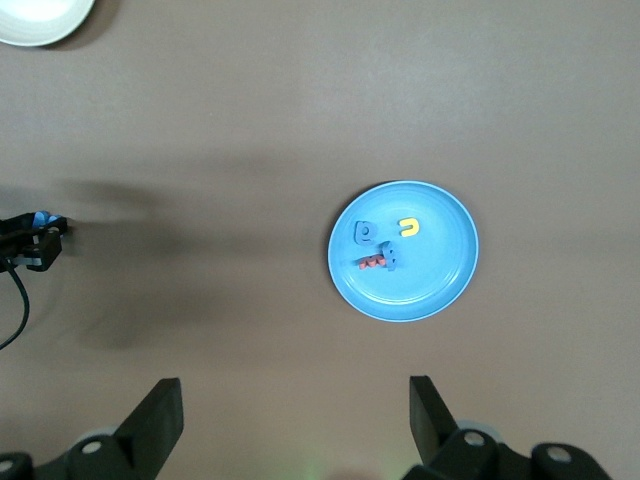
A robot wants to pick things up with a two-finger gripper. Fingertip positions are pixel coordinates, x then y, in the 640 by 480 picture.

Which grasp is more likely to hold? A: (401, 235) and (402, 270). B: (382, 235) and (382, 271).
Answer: B

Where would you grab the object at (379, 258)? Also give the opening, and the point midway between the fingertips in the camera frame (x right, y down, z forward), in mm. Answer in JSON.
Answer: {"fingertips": [[374, 237], [386, 274]], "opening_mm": 56, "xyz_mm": [80, 20, 530]}

